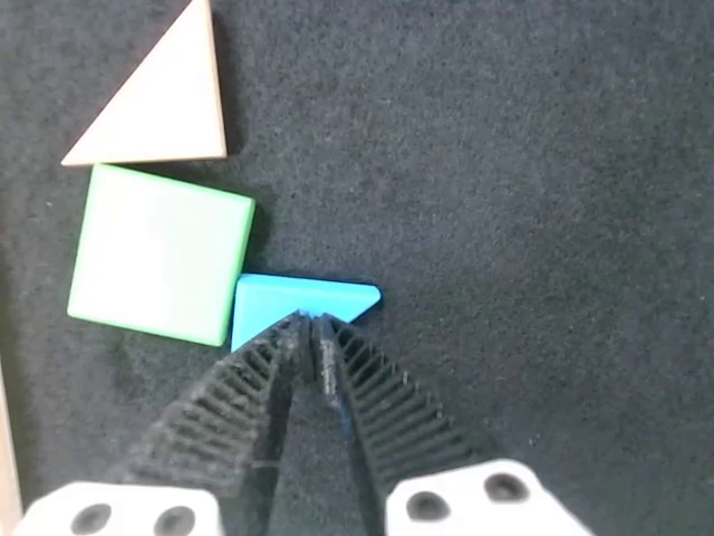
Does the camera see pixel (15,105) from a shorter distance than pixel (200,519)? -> no
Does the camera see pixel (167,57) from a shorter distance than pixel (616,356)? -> yes
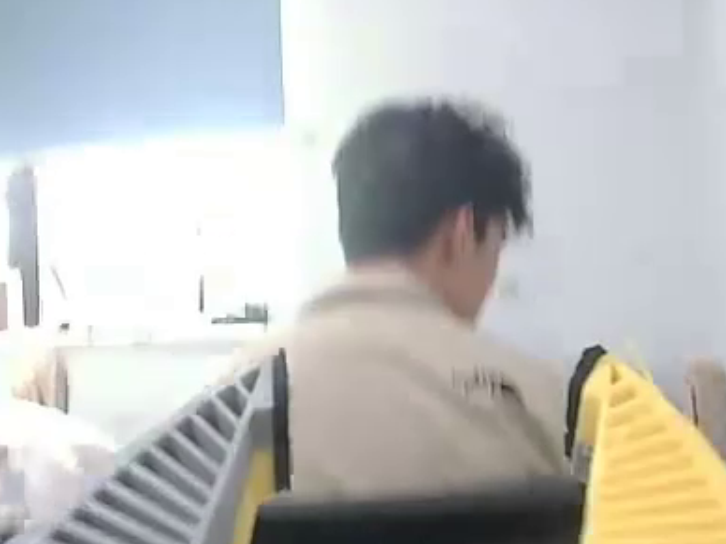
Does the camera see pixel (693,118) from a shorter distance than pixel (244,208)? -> yes
